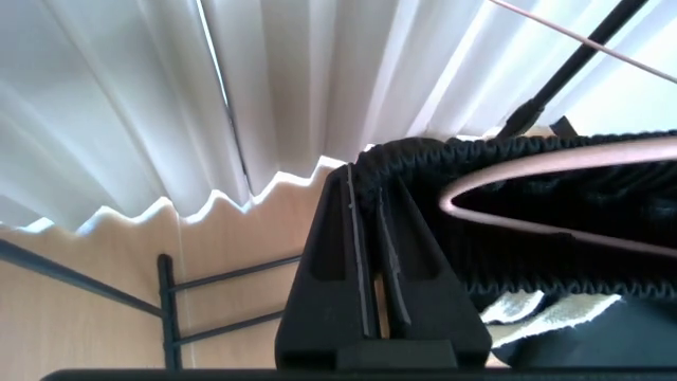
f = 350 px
(1) Say the depth of the point at (345, 127).
Solution: 48.3 inches
(2) Estimate the real-world distance between the point at (345, 127) and the point at (189, 337).
Solution: 33.6 inches
(3) Determine whether the point at (189, 337) is located at a distance greater than 75 inches from the camera. Return a boolean.
Solution: false
(4) Does the point at (474, 84) sit beyond the 60 inches mark from the camera? Return a boolean.
Solution: false
(5) What's the straight distance from the point at (162, 356) over to the point at (56, 230)?
Solution: 23.7 inches
(6) Is distance camera to the point at (162, 356) smaller than 80 inches? Return a boolean.
Solution: true
